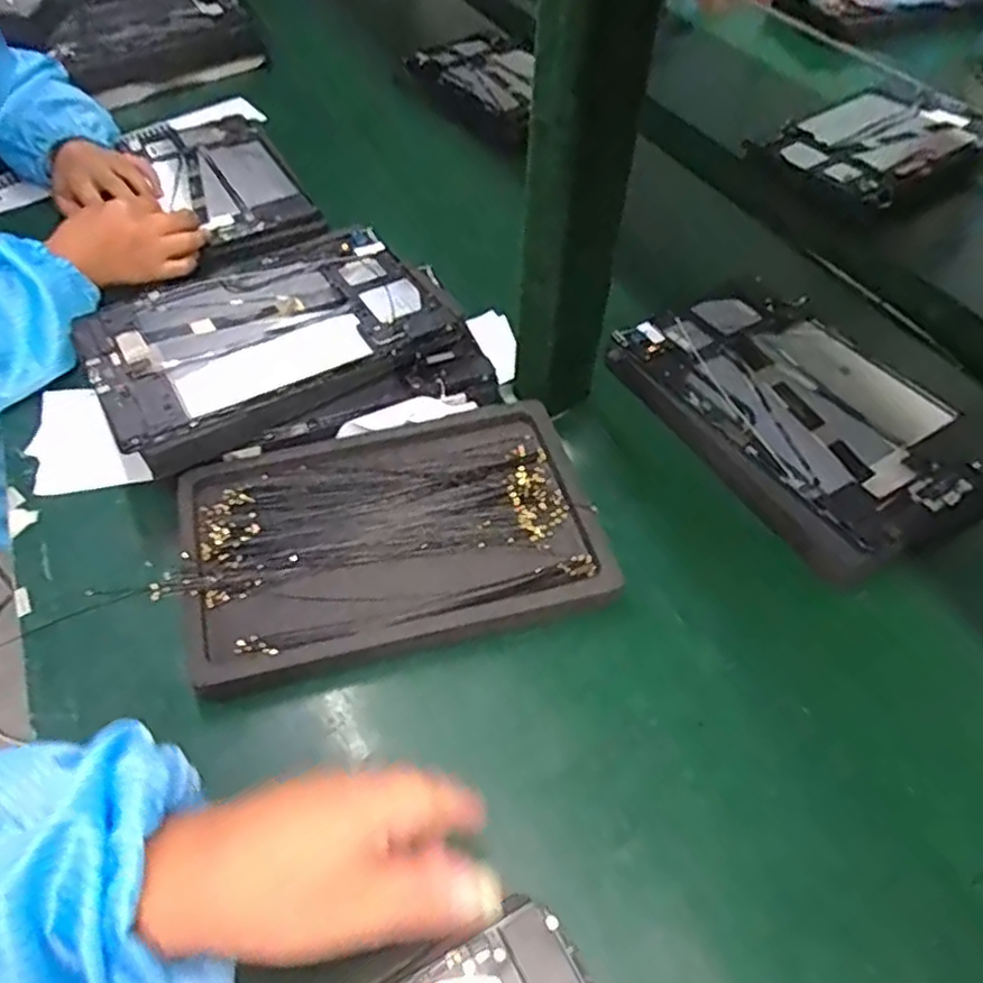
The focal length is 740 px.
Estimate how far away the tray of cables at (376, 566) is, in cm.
45.7
